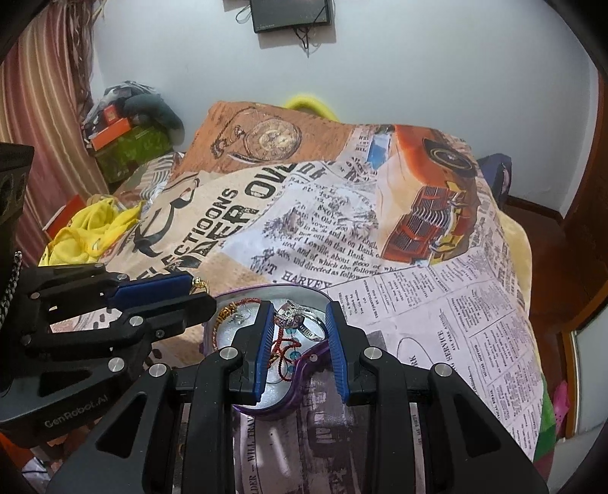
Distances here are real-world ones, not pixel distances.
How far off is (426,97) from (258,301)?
131.3cm

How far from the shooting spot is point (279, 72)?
1004 millimetres

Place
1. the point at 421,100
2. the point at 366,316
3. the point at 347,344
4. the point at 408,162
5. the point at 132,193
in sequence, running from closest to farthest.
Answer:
the point at 347,344 < the point at 366,316 < the point at 408,162 < the point at 132,193 < the point at 421,100

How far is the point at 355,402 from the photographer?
0.065 metres

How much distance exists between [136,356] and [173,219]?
0.237 metres

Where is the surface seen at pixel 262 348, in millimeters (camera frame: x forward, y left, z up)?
(85, 13, -37)

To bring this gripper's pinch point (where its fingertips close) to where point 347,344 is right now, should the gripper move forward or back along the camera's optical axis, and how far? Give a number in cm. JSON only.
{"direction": "back", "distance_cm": 4.4}

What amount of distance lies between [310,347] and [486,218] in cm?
31.9

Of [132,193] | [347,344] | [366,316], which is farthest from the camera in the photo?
[132,193]

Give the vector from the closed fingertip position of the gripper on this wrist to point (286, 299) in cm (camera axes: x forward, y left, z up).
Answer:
(4.7, 0.9, 0.0)

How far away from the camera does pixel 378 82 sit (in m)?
0.922

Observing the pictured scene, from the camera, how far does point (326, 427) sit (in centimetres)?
12.0

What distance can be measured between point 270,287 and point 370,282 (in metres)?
0.089

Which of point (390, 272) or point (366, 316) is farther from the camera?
point (390, 272)

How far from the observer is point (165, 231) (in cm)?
25.9

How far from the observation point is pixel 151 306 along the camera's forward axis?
99mm

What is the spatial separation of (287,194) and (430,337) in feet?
0.707

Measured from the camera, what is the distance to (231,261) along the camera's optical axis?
0.714 feet

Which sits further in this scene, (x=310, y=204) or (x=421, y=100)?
(x=421, y=100)

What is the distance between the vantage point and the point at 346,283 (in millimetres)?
206

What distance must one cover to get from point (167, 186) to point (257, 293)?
1.564ft

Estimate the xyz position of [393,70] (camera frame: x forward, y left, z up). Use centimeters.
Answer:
(84.6, -49.1, 91.4)

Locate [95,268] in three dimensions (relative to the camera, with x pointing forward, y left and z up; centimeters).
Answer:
(11.1, 13.1, -1.1)

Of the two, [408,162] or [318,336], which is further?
[408,162]

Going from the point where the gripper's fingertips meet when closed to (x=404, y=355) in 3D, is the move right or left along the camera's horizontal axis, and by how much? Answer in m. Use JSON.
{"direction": "right", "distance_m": 0.079}

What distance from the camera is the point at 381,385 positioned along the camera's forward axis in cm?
6.1

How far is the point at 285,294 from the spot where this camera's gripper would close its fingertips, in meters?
0.049
